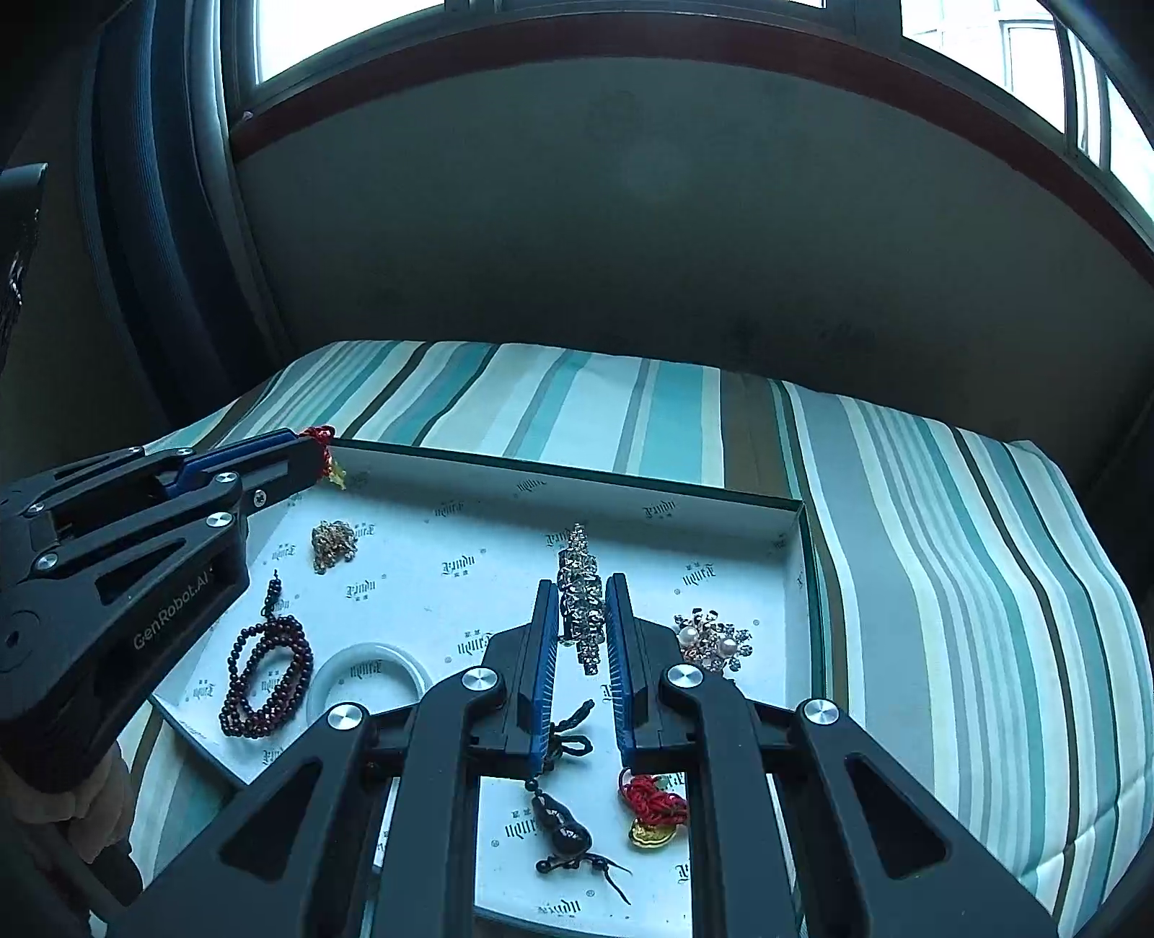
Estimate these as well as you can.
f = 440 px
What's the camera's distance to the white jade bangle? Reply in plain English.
The distance between the lens and the white jade bangle is 0.176 m.
